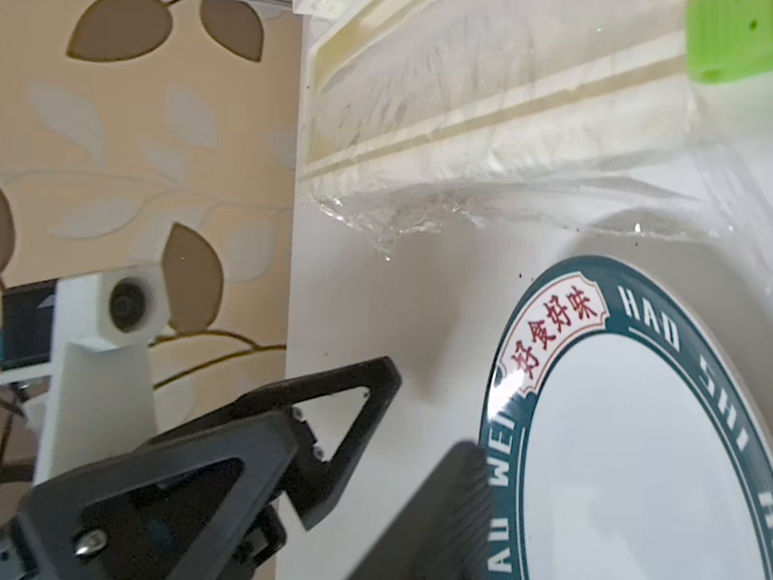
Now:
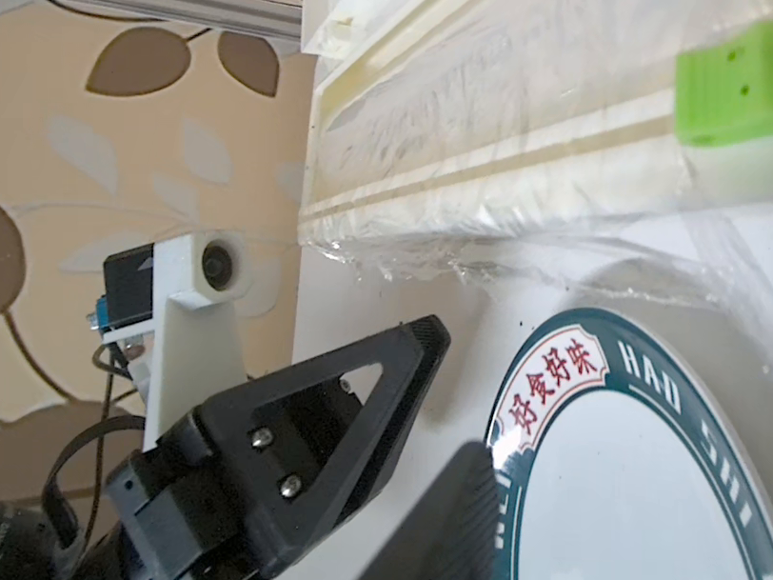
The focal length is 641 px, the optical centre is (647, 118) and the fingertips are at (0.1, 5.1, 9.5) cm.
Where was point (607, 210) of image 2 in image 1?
[616, 150]
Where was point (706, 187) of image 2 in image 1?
[715, 120]
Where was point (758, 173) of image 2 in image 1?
[764, 106]
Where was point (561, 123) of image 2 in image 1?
[569, 69]
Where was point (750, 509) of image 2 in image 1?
[747, 434]
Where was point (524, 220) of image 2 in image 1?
[533, 164]
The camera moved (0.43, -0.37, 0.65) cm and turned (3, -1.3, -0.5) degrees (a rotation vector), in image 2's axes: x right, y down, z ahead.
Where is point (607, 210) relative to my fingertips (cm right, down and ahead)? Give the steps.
In image 1: (616, 150)
Lens distortion: small, but non-square pixels can throw off triangulation
Depth ≈ 11.6 cm
Right of the camera = (x - centre x) · depth / focal length = (607 - 647) · 11.6 / 641 = -0.7 cm
Down from the camera = (y - centre y) · depth / focal length = (210 - 118) · 11.6 / 641 = 1.7 cm
Offset = (right, down, depth) - fingertips = (-0.7, 1.7, 11.6) - (0.1, 5.1, 9.5) = (-0.8, -3.4, 2.1) cm
Between the fingers? no
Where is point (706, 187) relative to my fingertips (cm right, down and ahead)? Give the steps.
In image 1: (715, 120)
Lens distortion: small, but non-square pixels can throw off triangulation
Depth ≈ 9.5 cm
Right of the camera = (x - centre x) · depth / focal length = (706 - 647) · 9.5 / 641 = 0.9 cm
Down from the camera = (y - centre y) · depth / focal length = (187 - 118) · 9.5 / 641 = 1.0 cm
Offset = (right, down, depth) - fingertips = (0.9, 1.0, 9.5) - (0.1, 5.1, 9.5) = (0.8, -4.1, 0.0) cm
Between the fingers? no
